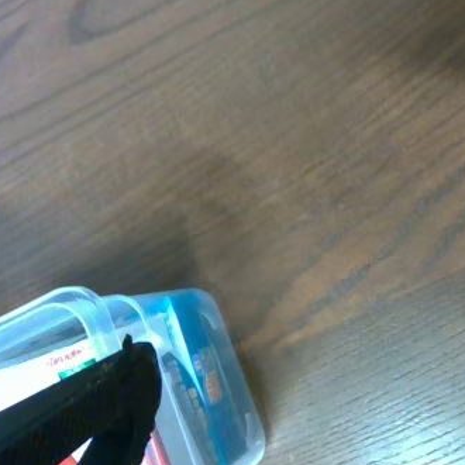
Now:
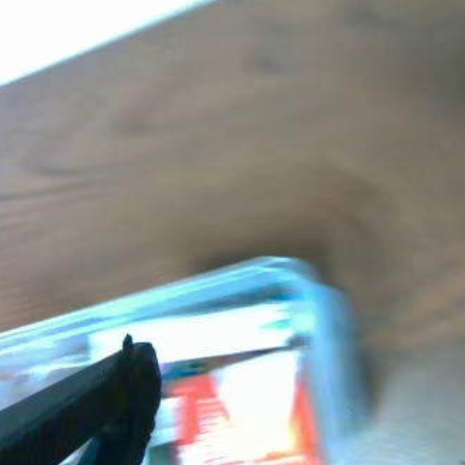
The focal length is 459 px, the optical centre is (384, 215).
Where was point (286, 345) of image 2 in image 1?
hidden
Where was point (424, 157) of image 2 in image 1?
[279, 112]
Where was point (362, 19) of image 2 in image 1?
out of view
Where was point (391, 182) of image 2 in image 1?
[245, 150]
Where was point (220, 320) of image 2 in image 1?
[25, 370]
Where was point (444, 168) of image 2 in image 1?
[304, 122]
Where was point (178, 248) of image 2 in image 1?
[26, 269]
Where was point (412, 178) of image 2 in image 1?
[268, 141]
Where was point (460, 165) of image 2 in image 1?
[321, 116]
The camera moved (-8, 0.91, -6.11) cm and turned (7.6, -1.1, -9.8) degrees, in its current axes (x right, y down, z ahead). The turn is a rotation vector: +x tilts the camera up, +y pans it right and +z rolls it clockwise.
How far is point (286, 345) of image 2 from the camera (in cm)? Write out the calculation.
In image 1: hidden, so can't triangulate
Estimated depth ~ 26.6 cm
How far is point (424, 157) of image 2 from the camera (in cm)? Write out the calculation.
In image 1: (279, 112)
Lens distortion: small
With the camera's turn undone = (279, 112) rotated by (-7.6, 1.1, 9.8) degrees = (304, 159)
Shift in x = 304 - 424 = -120 px
Pixels from centre = 304 - 384 = -80 px
Depth = (focal length * move right - pixels from centre * move ahead) / shift = (459 * (-8) - (-80) * (-6.11)) / (-120) = (-3672 - 488.8) / (-120) = -4160.8 / (-120) = 34.7 cm
